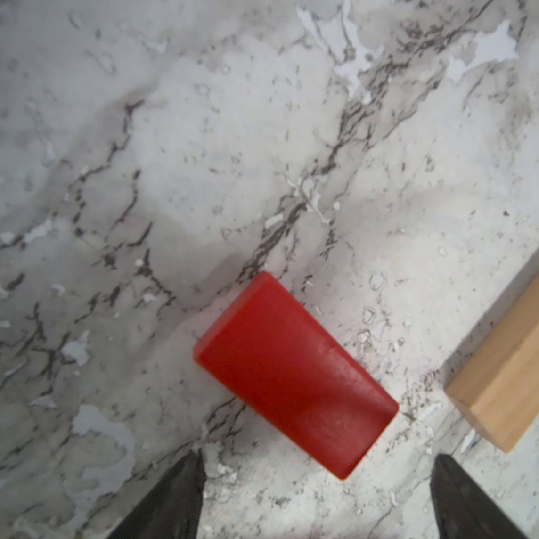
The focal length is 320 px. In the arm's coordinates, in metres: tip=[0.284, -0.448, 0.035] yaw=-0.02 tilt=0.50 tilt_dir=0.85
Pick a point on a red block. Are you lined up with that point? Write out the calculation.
Red block: at (266, 350)
Spot straight below the gripper: (310, 467)
Error right in the picture ≈ -0.014 m
Error up in the picture ≈ 0.035 m
Picture right, in the arm's axes = (cos(yaw), sin(yaw)) = (cos(-0.02), sin(-0.02)) = (1.000, -0.020)
Picture up, in the arm's axes = (-sin(yaw), cos(yaw)) = (0.020, 1.000)
Move = error right × picture right + error up × picture up = -0.014 × (1.000, -0.020) + 0.035 × (0.020, 1.000) = (-0.013, 0.035) m
New position = tip + move = (0.284, -0.448) + (-0.013, 0.035) = (0.271, -0.413) m
Distance to move = √((-0.013)² + 0.035²) = 0.037 m
Lined up (within 0.02 m)? 0.037 ≥ 0.02, so no
